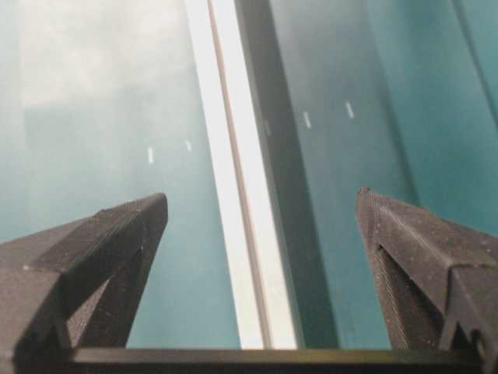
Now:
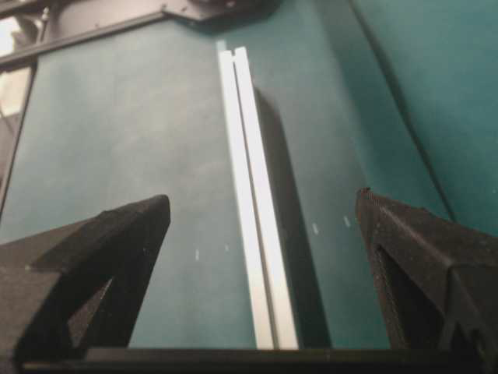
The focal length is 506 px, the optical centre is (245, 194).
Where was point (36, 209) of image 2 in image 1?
out of view
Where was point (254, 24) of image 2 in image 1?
out of view
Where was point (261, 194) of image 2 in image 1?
[233, 80]
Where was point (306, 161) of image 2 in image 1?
[293, 16]
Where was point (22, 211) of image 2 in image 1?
out of view
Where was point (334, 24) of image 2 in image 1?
out of view
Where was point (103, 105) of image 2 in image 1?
out of view
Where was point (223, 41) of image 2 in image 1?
out of view
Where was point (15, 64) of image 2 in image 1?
out of view
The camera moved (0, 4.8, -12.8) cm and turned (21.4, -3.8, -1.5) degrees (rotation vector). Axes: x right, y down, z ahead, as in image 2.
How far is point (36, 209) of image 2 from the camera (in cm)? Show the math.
Same point in image 1: out of view, so can't triangulate
Depth ≈ 56.4 cm
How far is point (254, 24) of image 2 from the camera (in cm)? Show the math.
Same point in image 1: out of view, so can't triangulate
Depth ≈ 68.9 cm
